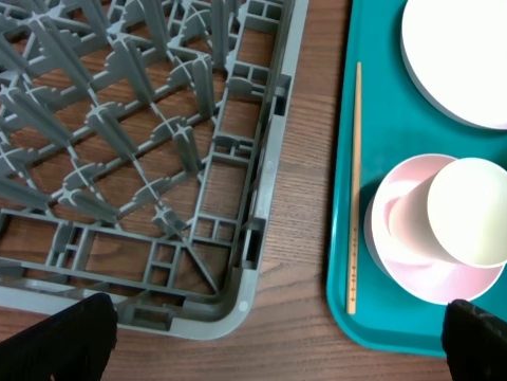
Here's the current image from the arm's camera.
### Relative to the TCP, is the thin wooden stick @ (354, 236) off to the right?
yes

### How much does the wrist need to advance for the fingertips to be even with the thin wooden stick @ (354, 236)?
186 mm

### How far are the pincers' tips from the white cup @ (459, 218)?
183 mm

